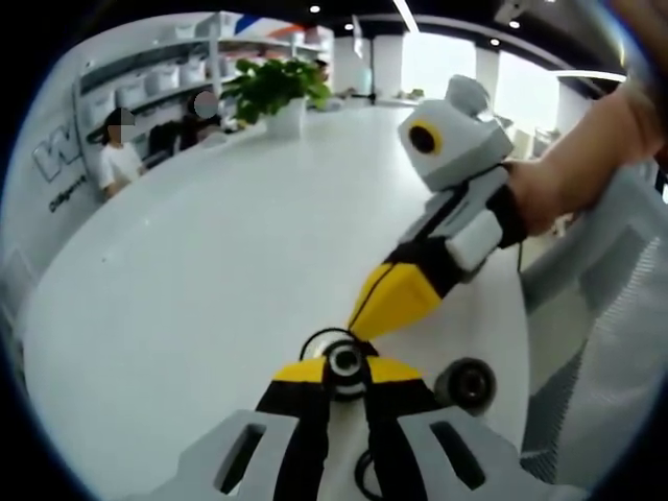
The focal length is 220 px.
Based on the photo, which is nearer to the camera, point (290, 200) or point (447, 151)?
point (447, 151)

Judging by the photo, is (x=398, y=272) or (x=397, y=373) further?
(x=398, y=272)

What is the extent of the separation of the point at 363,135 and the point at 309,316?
1.995ft

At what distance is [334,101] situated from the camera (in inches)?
45.31

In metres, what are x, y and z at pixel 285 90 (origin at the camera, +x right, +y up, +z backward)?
(-0.163, 0.488, -0.504)

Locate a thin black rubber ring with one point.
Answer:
[321,340]

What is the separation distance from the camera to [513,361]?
0.402 feet

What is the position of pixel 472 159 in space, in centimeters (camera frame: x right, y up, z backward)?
(8.5, 6.3, -11.6)

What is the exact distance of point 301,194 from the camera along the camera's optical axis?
1.032ft

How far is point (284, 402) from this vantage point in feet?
0.222

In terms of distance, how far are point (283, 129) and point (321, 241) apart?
23.18 inches

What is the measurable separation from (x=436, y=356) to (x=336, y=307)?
0.284 ft

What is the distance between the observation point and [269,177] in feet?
1.231

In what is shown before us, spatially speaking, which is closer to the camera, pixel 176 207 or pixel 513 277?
pixel 513 277

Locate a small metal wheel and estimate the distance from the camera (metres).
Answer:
[344, 360], 0.121 metres

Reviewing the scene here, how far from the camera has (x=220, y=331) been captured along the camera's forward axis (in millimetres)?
155

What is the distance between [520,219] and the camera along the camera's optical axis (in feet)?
0.392

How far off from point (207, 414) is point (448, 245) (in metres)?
0.187

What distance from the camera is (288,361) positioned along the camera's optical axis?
0.460ft
